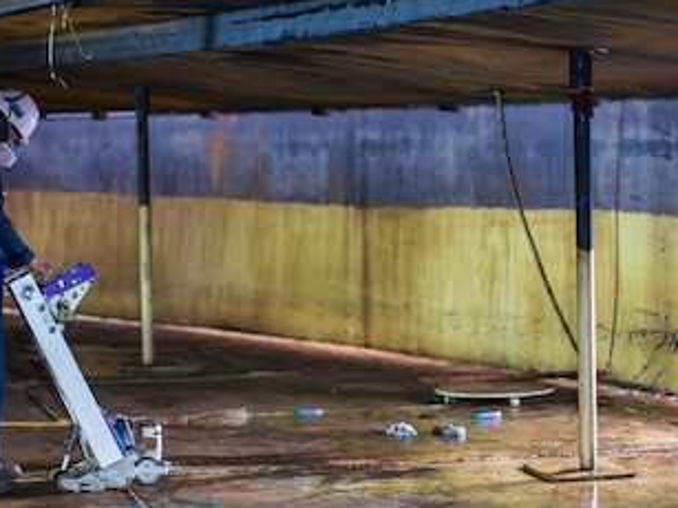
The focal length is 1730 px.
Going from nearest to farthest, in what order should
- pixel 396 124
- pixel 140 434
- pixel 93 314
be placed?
pixel 140 434 → pixel 396 124 → pixel 93 314

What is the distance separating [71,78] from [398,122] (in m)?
3.19

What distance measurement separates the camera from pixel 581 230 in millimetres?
8286

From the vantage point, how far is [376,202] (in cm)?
1416

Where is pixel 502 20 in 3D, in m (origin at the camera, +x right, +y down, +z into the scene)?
(0.68, -0.97, 7.24)

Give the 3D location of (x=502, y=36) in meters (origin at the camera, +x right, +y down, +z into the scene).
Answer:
(0.73, -0.97, 7.78)

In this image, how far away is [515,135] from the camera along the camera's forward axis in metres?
12.8

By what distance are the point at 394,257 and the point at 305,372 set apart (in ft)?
5.29

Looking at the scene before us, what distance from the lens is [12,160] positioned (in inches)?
316

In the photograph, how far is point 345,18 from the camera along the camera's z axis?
8033 millimetres

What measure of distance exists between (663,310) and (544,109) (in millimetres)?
1991

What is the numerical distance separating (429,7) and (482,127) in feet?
19.0

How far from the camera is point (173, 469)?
27.8 feet

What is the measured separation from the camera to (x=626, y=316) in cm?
1165

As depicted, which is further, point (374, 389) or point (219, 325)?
point (219, 325)

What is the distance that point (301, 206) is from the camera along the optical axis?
1496 centimetres

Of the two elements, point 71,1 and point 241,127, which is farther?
point 241,127

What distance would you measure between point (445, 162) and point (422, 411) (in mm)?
3205

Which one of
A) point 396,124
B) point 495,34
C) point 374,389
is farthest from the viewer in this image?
point 396,124

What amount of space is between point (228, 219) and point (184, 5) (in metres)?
7.22

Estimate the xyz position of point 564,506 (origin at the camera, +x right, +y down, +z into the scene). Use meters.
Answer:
(1.01, 1.13, 7.76)

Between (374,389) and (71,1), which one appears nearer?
(71,1)

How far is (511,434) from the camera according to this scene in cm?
981
